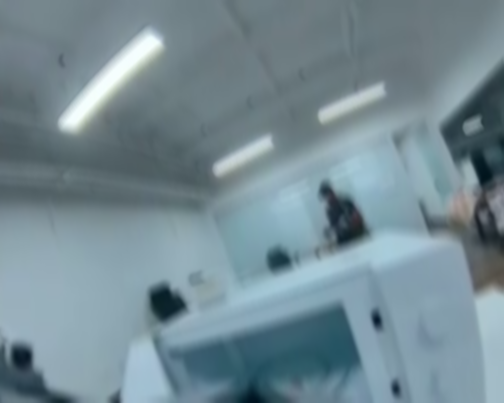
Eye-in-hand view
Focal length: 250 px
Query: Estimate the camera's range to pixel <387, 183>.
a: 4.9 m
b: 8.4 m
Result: a: 4.9 m
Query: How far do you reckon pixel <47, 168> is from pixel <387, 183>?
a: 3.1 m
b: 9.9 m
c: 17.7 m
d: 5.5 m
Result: d: 5.5 m
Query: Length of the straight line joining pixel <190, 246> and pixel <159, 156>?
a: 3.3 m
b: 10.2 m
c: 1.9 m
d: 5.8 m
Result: c: 1.9 m
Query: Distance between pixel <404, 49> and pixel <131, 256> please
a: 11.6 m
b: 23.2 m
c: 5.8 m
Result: c: 5.8 m
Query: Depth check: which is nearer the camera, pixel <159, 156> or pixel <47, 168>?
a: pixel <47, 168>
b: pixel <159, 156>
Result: a: pixel <47, 168>
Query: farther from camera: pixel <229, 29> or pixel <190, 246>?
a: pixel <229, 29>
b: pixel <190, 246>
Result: b: pixel <190, 246>
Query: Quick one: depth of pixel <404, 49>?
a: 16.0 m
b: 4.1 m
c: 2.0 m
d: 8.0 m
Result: b: 4.1 m
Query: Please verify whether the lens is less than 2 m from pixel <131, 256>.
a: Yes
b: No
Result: b: No
